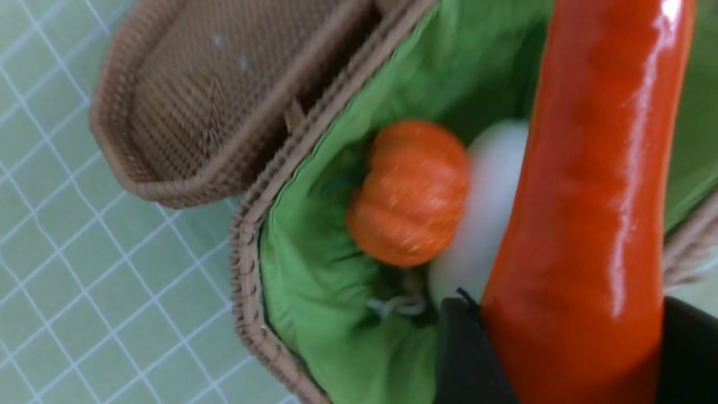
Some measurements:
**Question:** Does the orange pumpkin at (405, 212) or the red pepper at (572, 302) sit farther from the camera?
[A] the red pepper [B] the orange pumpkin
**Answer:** [B]

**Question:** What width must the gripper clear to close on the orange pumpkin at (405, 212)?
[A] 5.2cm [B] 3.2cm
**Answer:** [A]

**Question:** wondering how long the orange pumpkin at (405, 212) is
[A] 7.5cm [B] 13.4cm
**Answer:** [A]

